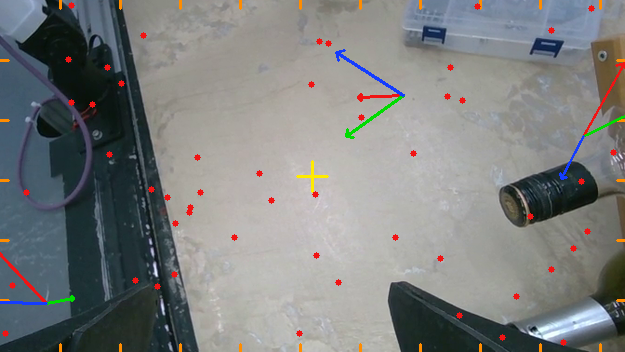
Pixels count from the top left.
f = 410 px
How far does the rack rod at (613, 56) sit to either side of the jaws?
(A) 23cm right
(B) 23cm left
A

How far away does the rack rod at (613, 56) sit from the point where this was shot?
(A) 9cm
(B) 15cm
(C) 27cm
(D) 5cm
C

